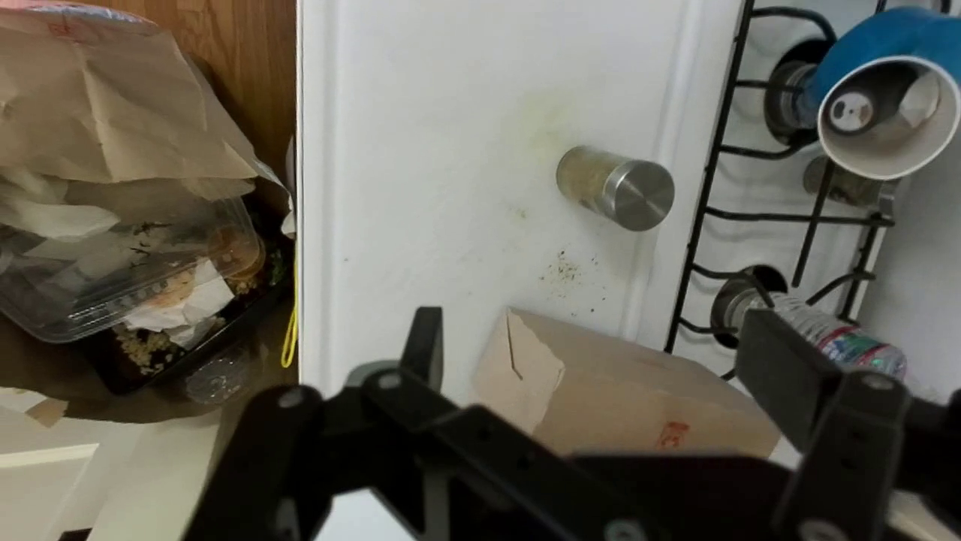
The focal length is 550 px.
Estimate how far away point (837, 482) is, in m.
0.080
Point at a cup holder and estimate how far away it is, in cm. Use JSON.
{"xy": [637, 382], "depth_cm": 37.1}
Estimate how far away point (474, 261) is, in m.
0.424
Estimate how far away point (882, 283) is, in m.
0.622
